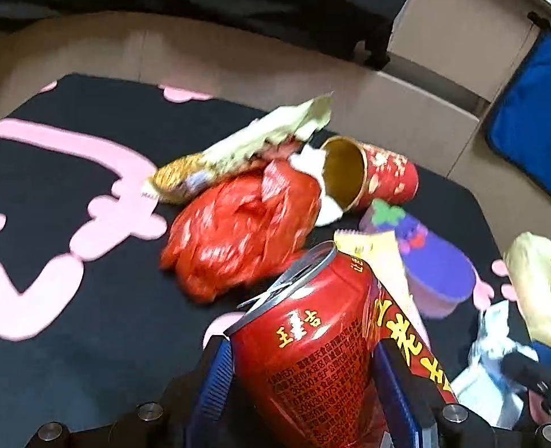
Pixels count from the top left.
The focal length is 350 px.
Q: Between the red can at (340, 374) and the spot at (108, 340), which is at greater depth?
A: the spot at (108, 340)
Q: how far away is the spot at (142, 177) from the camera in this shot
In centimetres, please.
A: 28.8 cm
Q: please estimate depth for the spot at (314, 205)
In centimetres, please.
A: 20.7 cm
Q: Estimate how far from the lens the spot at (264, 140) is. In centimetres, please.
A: 19.9 cm
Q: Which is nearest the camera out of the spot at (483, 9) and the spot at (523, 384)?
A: the spot at (523, 384)
